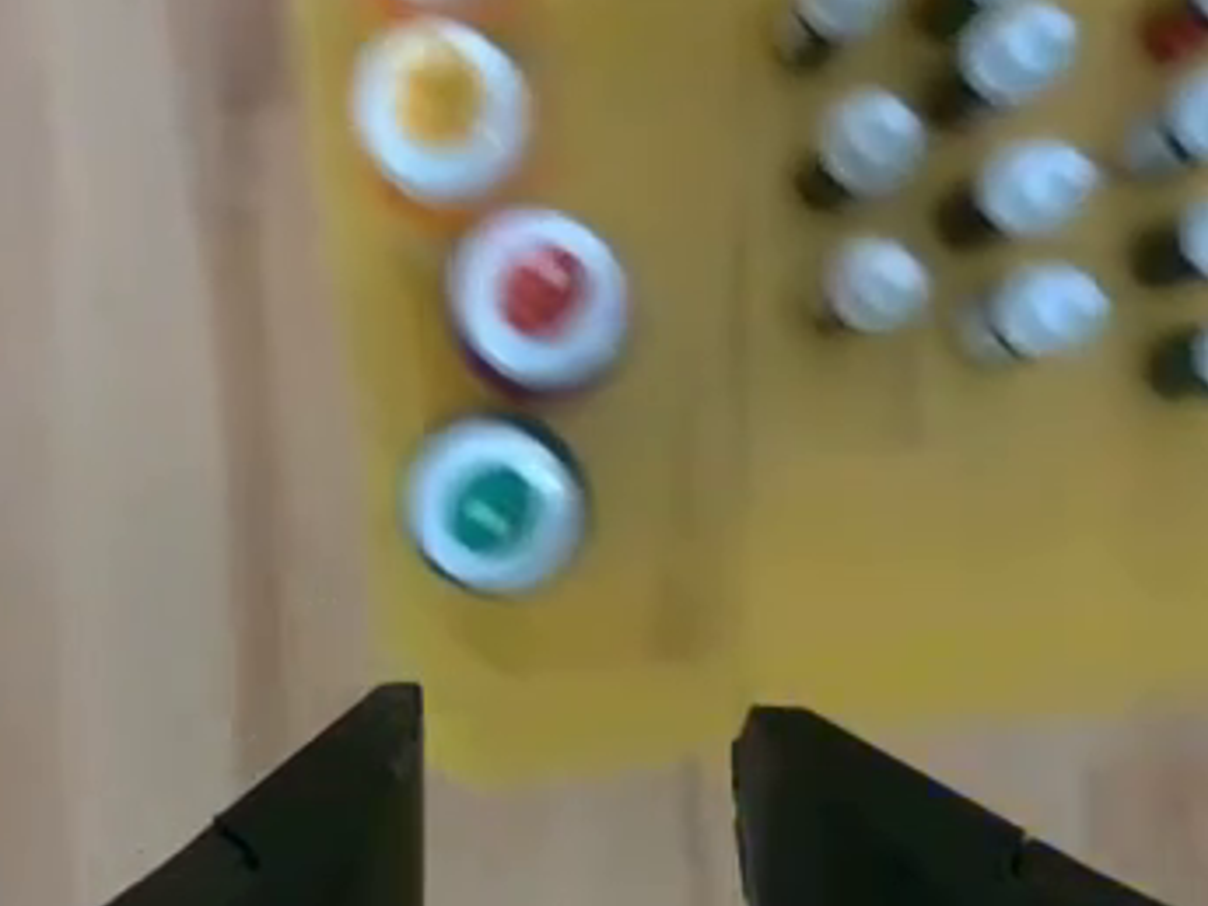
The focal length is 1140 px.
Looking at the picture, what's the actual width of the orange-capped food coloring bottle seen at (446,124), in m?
Somewhere near 0.031 m.
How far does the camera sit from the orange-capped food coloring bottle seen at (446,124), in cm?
18.5 cm from the camera.
